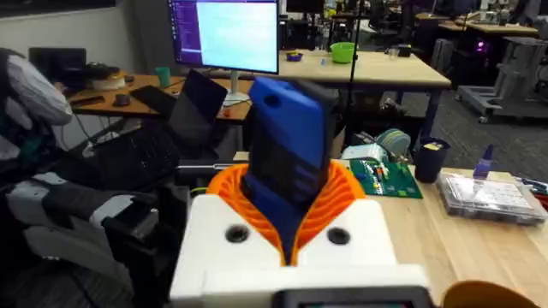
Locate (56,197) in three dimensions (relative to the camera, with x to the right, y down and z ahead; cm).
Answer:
(-29.8, 6.4, 42.1)

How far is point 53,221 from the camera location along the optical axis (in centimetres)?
42.7

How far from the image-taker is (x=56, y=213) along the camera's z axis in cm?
41.6

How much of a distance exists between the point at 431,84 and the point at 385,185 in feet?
6.395

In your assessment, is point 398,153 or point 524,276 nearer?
point 524,276

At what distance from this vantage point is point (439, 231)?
662 millimetres

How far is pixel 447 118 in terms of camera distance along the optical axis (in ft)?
13.603

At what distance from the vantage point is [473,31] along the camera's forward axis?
18.107ft

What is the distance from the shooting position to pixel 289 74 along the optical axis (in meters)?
2.636

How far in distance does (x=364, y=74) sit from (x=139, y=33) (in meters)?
2.767

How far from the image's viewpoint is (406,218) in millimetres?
698

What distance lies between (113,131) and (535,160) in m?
4.720

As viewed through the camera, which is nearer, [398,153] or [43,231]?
[43,231]

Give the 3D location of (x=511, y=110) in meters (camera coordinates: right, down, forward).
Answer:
(2.996, -0.500, 4.005)

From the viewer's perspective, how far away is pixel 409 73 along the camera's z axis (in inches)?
104.95

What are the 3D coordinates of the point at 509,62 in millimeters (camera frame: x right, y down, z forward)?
(3082, -1166, 4151)

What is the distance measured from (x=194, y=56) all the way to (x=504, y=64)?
169.85 inches

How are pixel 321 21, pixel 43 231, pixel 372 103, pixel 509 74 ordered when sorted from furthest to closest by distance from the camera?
pixel 321 21 > pixel 509 74 > pixel 372 103 > pixel 43 231

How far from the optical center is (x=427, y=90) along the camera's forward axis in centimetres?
244.6

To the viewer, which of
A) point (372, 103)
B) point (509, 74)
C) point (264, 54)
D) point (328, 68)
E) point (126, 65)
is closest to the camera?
point (264, 54)

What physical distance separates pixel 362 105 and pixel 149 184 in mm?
2679

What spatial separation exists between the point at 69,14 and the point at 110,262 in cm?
314.8

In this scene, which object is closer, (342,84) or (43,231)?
(43,231)
